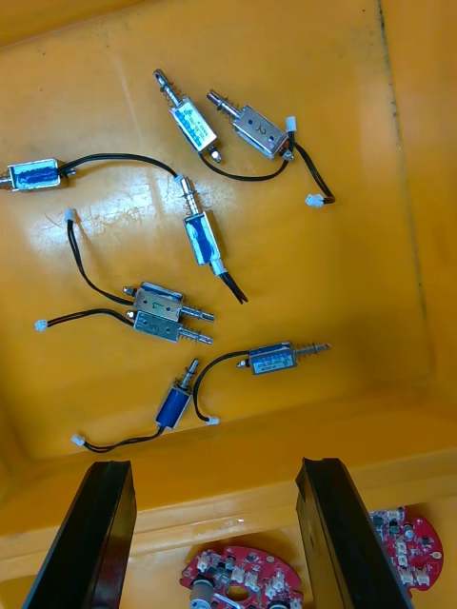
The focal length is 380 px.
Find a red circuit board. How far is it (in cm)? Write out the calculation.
Position in the image: (262, 578)
Edges: (182, 577), (298, 577)
Span in the image = 298 - 182 = 116 px
Physical span ≈ 9.0 cm
Depth = focal length × physical span / span in the image = 380 × 9.0 / 116 = 29.5 cm
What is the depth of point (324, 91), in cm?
21.7
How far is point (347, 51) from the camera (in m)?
0.212
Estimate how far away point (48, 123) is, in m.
0.224
